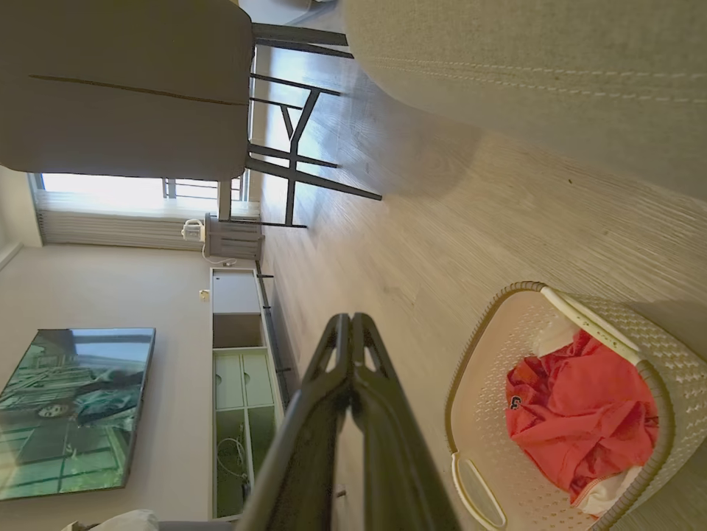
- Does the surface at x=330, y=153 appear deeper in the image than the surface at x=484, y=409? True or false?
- true
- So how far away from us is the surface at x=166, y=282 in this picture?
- about 3.12 m
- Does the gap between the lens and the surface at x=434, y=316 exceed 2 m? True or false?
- false
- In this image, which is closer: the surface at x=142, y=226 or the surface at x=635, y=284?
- the surface at x=635, y=284
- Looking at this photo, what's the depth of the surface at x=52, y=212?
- about 3.13 m
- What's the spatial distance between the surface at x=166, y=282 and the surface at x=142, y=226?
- about 0.62 m
